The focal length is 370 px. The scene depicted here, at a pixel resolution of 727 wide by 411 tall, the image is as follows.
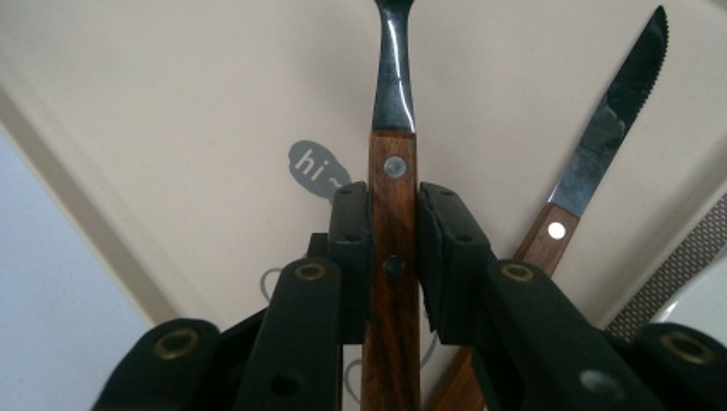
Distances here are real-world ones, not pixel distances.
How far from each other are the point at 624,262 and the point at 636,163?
41mm

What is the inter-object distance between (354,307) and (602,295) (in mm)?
103

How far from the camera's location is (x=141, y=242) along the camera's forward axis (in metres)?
0.153

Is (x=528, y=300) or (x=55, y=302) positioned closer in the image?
(x=528, y=300)

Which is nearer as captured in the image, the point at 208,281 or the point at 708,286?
the point at 708,286

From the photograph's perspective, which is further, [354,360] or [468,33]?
[468,33]

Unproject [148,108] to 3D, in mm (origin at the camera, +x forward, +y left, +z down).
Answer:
(168, 97, -44)

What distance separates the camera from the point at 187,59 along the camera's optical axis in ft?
0.567

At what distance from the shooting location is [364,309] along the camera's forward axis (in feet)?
0.249

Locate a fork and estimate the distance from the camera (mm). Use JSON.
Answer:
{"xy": [393, 214], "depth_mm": 93}

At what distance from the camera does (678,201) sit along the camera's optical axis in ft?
0.455

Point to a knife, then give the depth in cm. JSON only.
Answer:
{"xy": [600, 154], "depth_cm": 14.4}

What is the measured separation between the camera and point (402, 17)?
0.331 feet

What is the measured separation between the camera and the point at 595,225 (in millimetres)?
141

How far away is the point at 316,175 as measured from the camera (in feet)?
0.508

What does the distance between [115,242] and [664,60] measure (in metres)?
0.239

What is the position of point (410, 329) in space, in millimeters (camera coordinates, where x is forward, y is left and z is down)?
(90, -12, 30)

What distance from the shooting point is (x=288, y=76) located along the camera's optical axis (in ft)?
0.547

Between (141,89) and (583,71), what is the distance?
0.196 meters
